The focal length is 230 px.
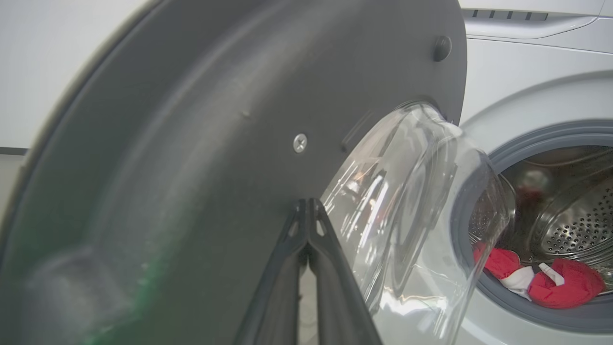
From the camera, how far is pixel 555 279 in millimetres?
393

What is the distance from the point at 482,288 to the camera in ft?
1.40

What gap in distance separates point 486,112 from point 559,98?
3.37 inches

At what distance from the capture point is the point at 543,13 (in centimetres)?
27.8

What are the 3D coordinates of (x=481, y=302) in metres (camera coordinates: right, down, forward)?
(0.333, 0.225, 0.431)

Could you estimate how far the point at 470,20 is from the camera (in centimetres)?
32.4

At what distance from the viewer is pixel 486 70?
0.33 metres

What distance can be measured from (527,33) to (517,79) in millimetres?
58

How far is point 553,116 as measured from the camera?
0.31 metres

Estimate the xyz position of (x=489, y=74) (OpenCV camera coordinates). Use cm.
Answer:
(26.7, -16.2, 32.8)

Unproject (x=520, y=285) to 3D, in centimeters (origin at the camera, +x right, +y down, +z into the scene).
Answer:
(39.2, 18.5, 40.8)

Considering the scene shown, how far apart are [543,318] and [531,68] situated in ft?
1.35

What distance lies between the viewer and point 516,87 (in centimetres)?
31.6

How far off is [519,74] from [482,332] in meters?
0.46

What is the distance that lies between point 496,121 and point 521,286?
0.31 metres

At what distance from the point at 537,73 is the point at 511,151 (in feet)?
0.37

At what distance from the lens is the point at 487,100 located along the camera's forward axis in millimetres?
340

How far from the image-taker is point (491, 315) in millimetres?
426
